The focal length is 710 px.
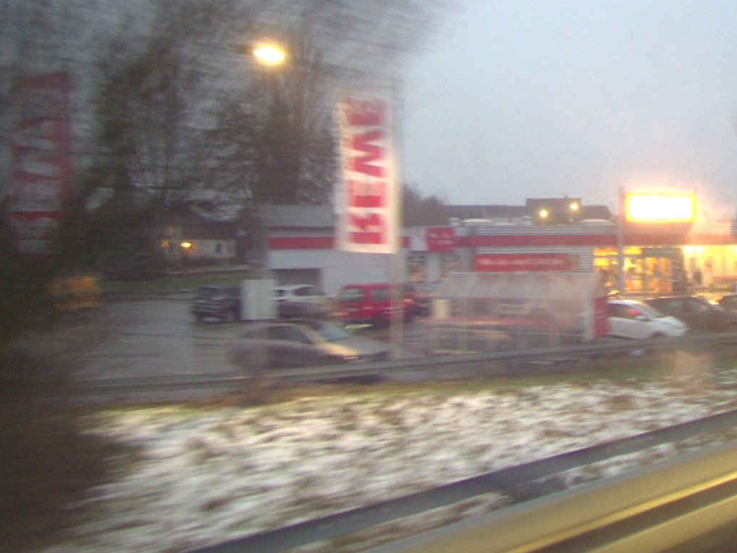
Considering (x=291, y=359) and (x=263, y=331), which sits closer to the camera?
(x=263, y=331)

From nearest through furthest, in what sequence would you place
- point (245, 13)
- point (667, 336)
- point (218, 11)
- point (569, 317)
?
point (245, 13)
point (218, 11)
point (667, 336)
point (569, 317)

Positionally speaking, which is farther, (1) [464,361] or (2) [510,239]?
(2) [510,239]

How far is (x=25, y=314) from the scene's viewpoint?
14.8 feet

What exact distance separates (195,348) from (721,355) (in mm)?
16890

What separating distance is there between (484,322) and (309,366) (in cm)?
690

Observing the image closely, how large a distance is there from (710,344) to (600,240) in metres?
24.9

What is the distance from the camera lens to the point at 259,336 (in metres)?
16.9

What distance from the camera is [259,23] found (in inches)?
114

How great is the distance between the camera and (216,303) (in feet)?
110

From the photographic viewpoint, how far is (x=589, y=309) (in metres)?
19.3

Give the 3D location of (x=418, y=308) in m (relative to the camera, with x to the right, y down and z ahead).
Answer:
(2.48, 1.48, 34.97)

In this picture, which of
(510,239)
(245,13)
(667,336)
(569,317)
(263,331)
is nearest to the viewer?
(245,13)

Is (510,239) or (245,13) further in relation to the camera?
(510,239)

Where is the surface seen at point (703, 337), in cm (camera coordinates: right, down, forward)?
(986, 179, 1999)

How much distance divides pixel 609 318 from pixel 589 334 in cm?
195

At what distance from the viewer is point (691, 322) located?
22831 mm

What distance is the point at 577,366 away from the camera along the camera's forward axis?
18.9 metres

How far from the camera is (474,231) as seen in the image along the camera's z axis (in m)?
45.8

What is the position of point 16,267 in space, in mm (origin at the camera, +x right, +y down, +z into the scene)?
(-2084, -66, 4697)

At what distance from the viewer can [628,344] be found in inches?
764

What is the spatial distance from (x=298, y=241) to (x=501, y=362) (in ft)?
90.2

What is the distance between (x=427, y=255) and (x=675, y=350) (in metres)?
26.1
